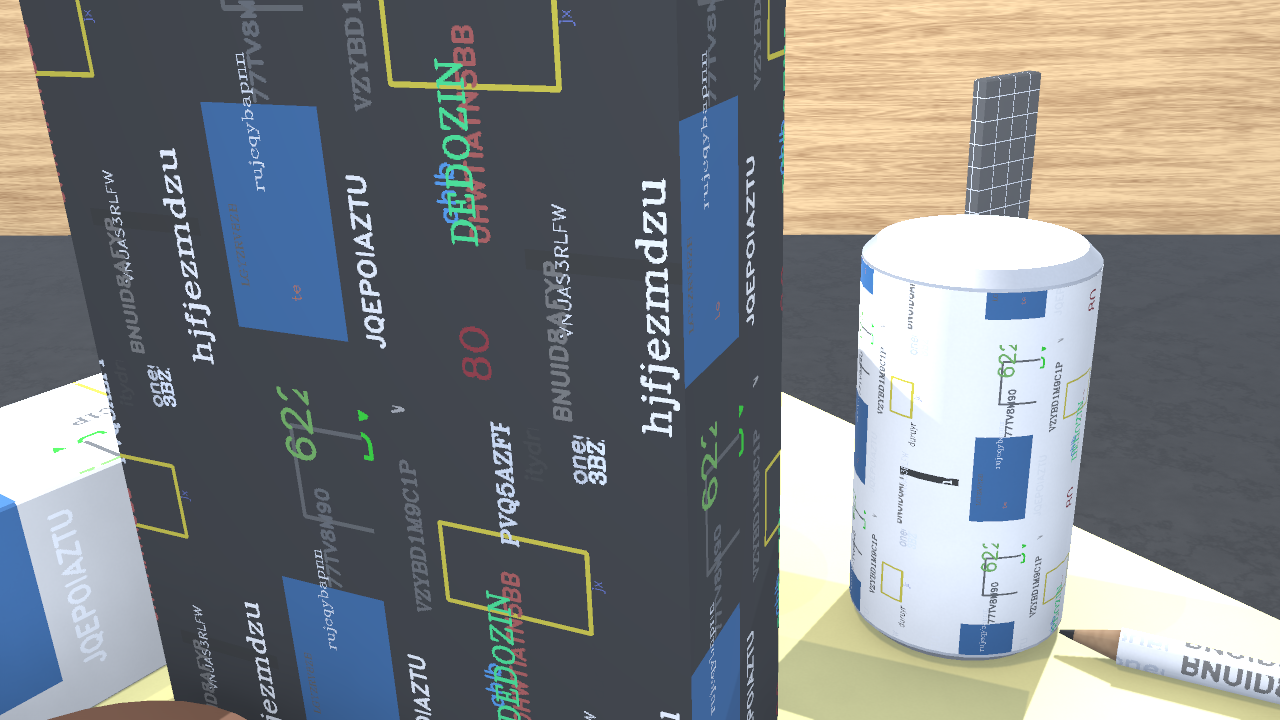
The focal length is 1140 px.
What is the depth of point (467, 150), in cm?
21.6
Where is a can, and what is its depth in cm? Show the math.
Pixel: (970, 429)
Endpoints: (936, 656), (987, 215)
Span in the image = √((987 - 936)² + (656 - 215)²) = 444 px
True span ≈ 13.2 cm
Depth = focal length × true span / span in the image = 1140 × 13.2 / 444 = 33.9 cm
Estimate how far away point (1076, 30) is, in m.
3.286
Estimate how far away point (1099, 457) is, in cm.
210.6
